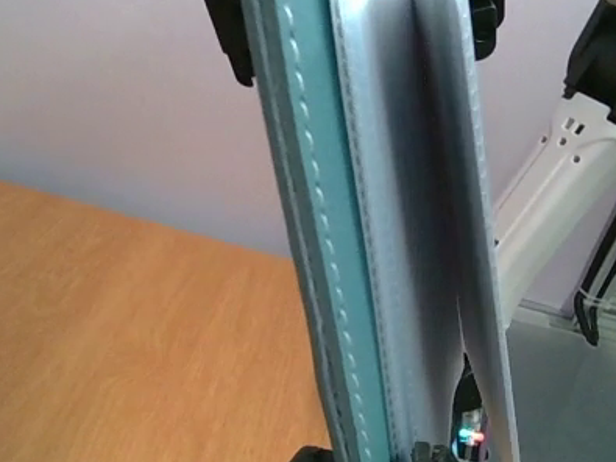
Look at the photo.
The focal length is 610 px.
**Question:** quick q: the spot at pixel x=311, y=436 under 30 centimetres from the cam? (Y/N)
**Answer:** N

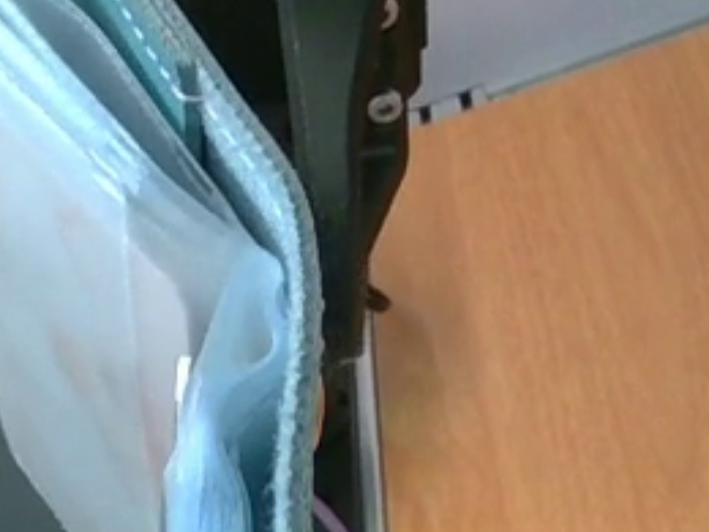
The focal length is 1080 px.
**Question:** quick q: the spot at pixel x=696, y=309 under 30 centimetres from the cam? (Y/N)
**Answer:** N

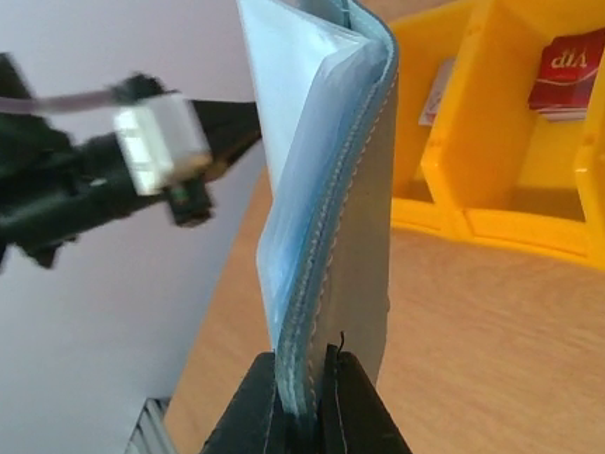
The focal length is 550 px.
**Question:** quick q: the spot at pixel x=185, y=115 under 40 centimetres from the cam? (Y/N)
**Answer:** Y

